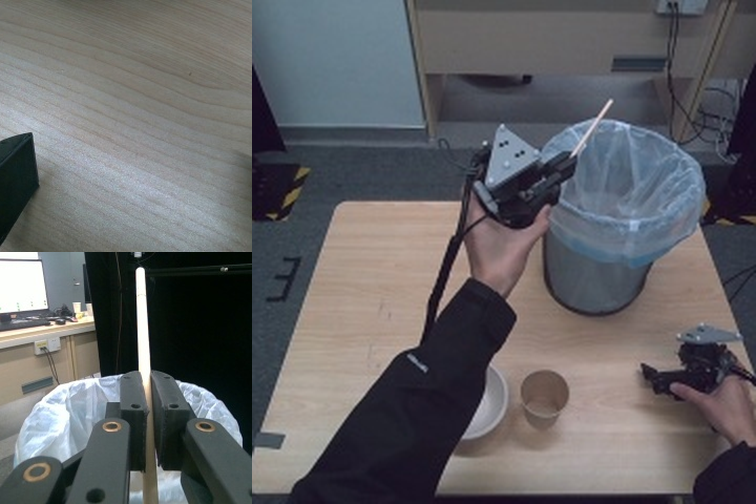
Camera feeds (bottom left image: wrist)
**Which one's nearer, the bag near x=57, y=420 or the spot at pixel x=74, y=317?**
the bag near x=57, y=420

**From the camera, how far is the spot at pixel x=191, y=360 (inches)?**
49.3 in

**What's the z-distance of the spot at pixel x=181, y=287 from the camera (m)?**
1.156 m

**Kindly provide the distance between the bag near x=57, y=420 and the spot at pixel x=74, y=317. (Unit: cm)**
158.9 cm

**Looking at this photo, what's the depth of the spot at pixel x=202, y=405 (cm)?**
29.2 cm

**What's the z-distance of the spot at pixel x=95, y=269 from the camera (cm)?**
124.1 cm

